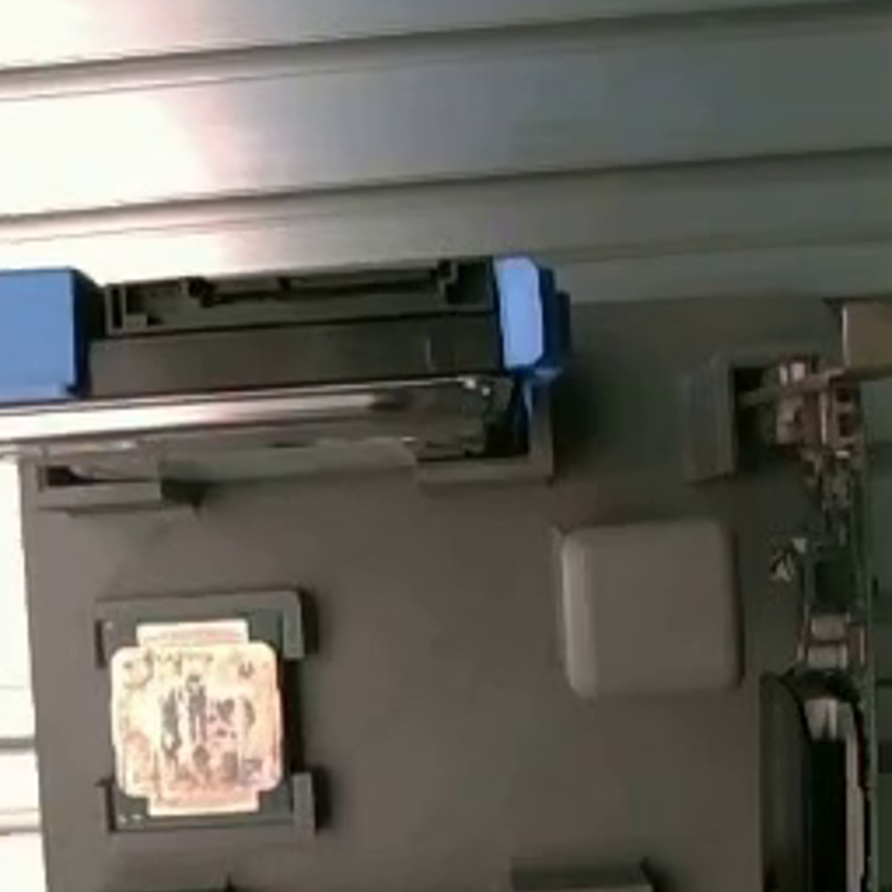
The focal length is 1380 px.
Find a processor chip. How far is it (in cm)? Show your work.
Pixel: (190, 687)
Edge pixels: (192, 625), (202, 813)
Size in pixels = √((202 − 192)² + (813 − 625)²) = 188 px
True size ≈ 4.8 cm
Distance from the camera = focal length × true size / size in pixels = 1380 × 4.8 / 188 = 35.2 cm
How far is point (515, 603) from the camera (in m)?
0.362
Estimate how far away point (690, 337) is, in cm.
36.0
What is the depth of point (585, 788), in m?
0.362
